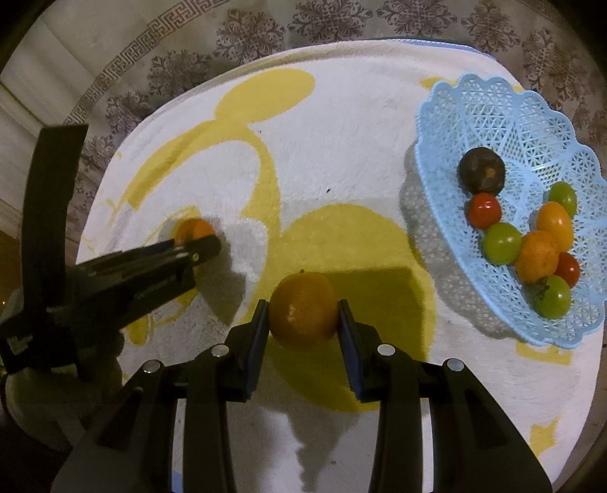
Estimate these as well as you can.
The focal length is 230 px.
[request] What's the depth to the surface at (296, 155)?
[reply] 214 millimeters.
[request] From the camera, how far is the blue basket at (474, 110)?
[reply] 133 millimeters.
